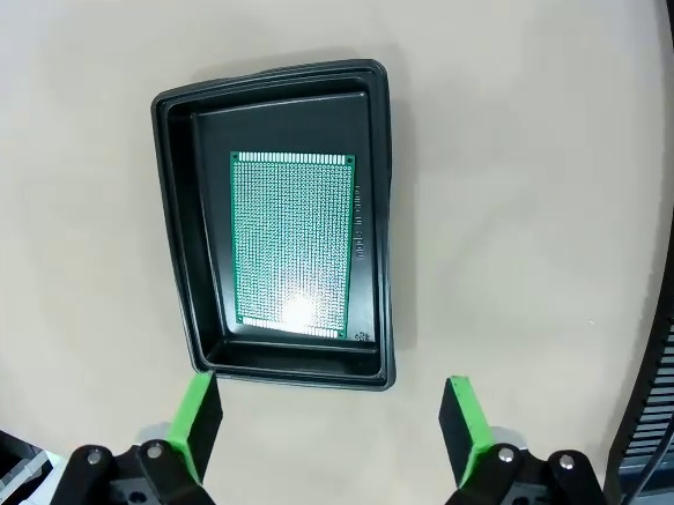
Between the spot at pixel column 141, row 279 and the spot at pixel column 539, row 472, the one closer to the camera is the spot at pixel column 539, row 472.
The spot at pixel column 9, row 104 lies at a distance from the spot at pixel column 539, row 472 of about 45.7cm.
Of the spot at pixel column 117, row 414 and the spot at pixel column 9, row 104, the more remote from the camera is the spot at pixel column 117, row 414.
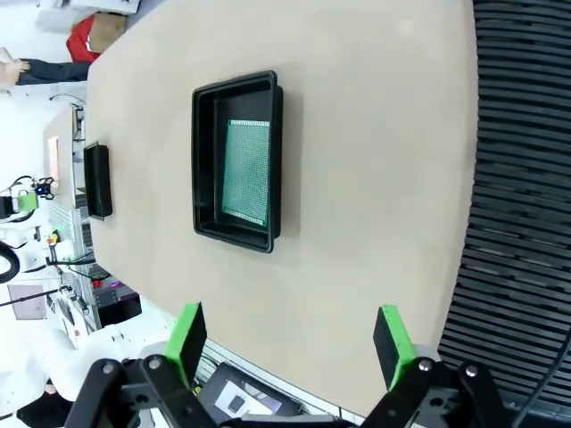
Between the spot at pixel column 129, row 269 and the spot at pixel column 483, row 67, the one closer to the camera is the spot at pixel column 483, row 67.
The spot at pixel column 453, row 125 lies at a distance from the spot at pixel column 386, row 111 of about 6.2cm.
Of the spot at pixel column 221, row 314 and the spot at pixel column 453, row 125, the more remote from the camera is the spot at pixel column 221, row 314.
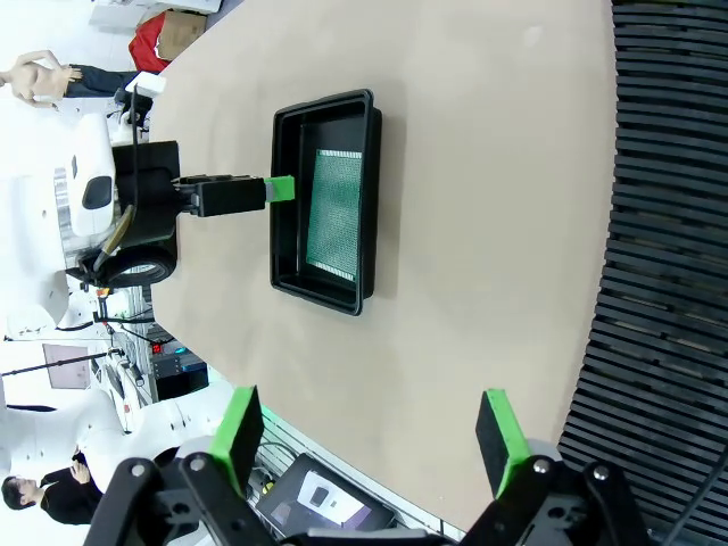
Between the spot at pixel column 75, row 22 and the spot at pixel column 594, row 282, the one closer to the camera is the spot at pixel column 594, row 282.
The spot at pixel column 503, row 238 lies at a distance from the spot at pixel column 115, row 373 of about 244.6cm.
Of the spot at pixel column 115, row 373 and the spot at pixel column 212, row 250, the more remote from the camera is the spot at pixel column 115, row 373.
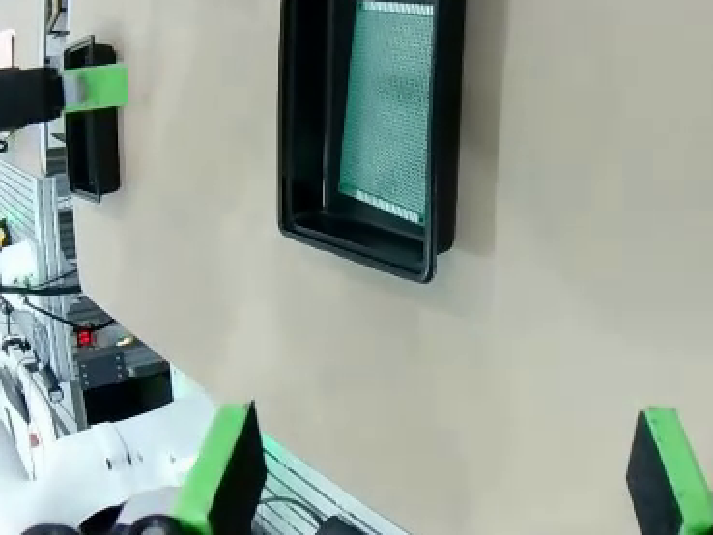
Between the spot at pixel column 489, row 68 and the spot at pixel column 114, row 194, the one closer to the camera is the spot at pixel column 489, row 68.
The spot at pixel column 489, row 68 lies at a distance from the spot at pixel column 337, row 323 of about 20.9cm.
Of the spot at pixel column 654, row 313 and the spot at pixel column 321, row 396, the more remote from the camera is the spot at pixel column 321, row 396.
